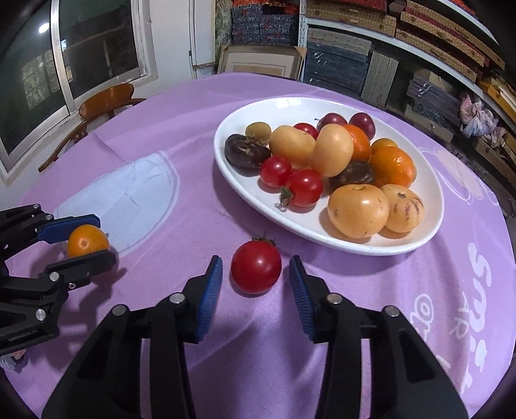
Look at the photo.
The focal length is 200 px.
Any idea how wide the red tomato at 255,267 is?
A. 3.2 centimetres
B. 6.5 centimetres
A
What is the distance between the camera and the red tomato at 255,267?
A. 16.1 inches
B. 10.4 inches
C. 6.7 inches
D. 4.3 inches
D
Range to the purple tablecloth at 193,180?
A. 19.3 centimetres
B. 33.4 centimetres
A
